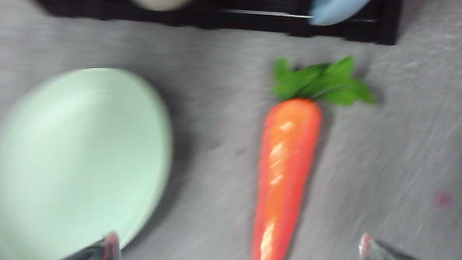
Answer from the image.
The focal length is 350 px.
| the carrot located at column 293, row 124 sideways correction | 1.5 inches right |
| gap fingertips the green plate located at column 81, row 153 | 10.8 inches |
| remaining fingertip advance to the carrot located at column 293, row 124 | 5.5 inches |
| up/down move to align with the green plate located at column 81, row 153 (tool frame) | 1.3 inches down |
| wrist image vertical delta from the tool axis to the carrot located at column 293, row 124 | 0.6 inches up |
